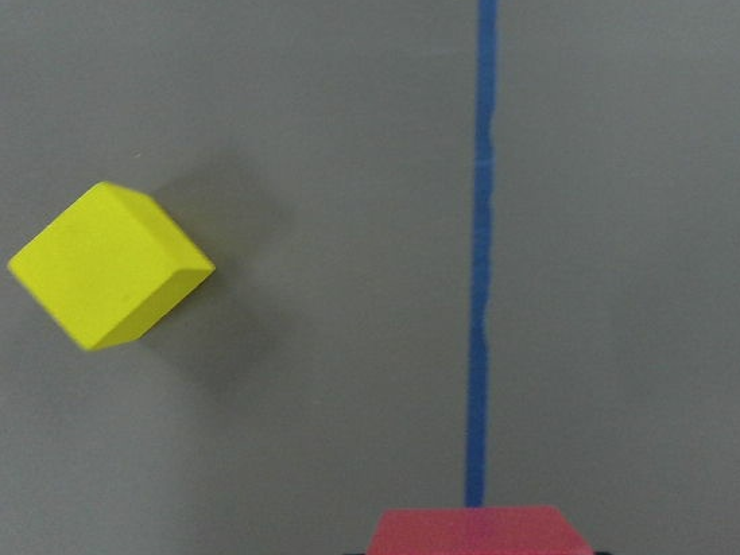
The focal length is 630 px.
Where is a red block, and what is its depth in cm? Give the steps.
Position in the image: (495, 536)
Edges: (374, 536), (580, 536)
Size in pixels = 580 - 374 = 206 px
Physical size: about 4.9 cm
Depth = focal length * physical size / size in pixels = 630 * 4.9 / 206 = 15.0 cm
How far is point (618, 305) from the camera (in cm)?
33.3
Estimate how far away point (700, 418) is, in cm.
33.3
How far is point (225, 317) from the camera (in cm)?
32.7
